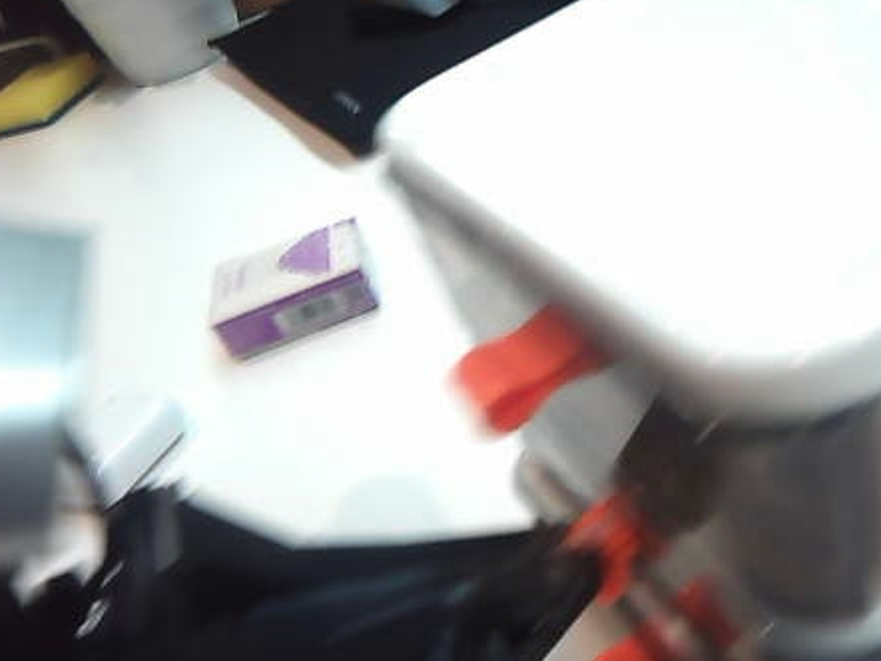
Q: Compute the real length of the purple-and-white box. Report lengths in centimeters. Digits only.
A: 7.5
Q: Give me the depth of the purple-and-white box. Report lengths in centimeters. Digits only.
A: 42.1
